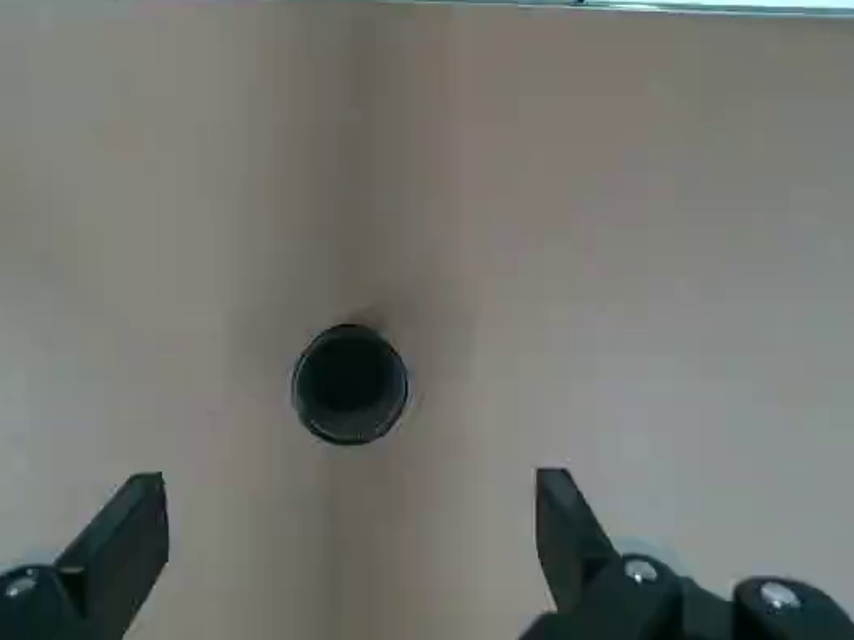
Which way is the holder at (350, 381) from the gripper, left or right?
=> left
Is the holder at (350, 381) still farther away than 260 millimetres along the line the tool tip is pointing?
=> Yes.
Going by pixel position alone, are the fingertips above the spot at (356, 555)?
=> Yes.
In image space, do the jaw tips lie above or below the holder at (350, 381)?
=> Below.
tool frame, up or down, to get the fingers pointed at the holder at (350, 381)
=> Down.
